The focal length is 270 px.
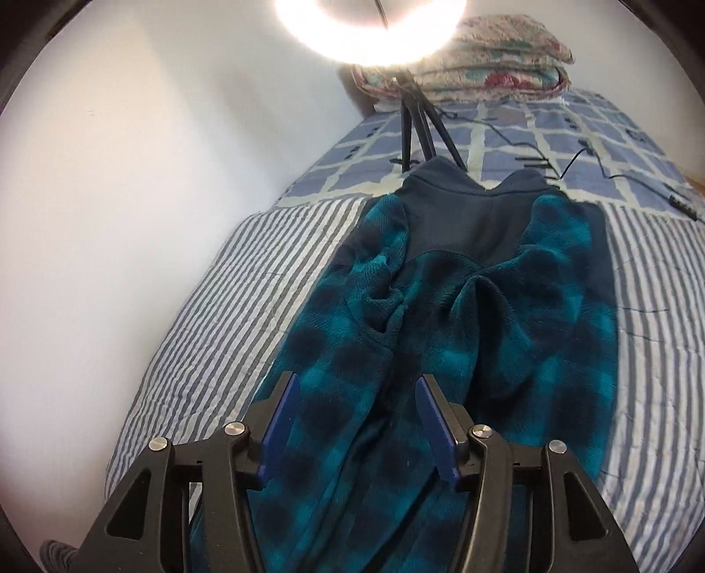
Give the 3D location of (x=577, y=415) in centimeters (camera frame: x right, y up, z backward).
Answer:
(13.5, -6.5, -11.7)

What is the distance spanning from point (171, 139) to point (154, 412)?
0.49 meters

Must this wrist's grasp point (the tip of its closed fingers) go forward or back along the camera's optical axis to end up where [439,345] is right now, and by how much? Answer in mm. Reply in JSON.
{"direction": "forward", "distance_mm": 58}

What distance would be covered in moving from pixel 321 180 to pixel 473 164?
1.111 feet

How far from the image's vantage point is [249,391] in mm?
279

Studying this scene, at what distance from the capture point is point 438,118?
0.34 metres

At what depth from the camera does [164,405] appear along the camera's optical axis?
1.067 ft

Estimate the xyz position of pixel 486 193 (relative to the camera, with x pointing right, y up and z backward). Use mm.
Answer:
(159, 139, -284)

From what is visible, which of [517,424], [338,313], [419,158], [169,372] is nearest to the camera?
[517,424]

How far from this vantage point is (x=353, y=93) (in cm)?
75.6

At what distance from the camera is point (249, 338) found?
13.14 inches

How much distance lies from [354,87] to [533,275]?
3.199 feet

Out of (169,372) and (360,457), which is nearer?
(360,457)

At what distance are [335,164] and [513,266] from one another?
0.58m

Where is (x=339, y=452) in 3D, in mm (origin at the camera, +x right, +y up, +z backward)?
(-11, -99, -171)

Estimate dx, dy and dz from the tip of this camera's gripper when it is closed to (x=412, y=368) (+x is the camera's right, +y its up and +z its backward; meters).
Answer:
(0.040, -0.006, -0.061)

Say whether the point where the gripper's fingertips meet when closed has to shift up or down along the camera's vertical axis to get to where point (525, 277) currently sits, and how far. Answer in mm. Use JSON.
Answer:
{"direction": "up", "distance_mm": 59}

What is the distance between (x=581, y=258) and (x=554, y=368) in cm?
10.3

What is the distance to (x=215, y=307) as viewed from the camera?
16.10 inches

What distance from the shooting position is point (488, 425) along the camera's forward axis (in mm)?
145

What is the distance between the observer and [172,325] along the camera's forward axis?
0.46 m

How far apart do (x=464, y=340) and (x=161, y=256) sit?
1.694 feet

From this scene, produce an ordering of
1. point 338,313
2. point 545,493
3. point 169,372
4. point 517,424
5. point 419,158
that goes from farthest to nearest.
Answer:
point 419,158 > point 169,372 > point 338,313 > point 517,424 > point 545,493

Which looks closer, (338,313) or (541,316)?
(541,316)

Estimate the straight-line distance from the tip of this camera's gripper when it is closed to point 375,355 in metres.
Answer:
0.08

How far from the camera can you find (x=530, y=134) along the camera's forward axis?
0.41 metres

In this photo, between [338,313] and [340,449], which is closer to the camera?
[340,449]
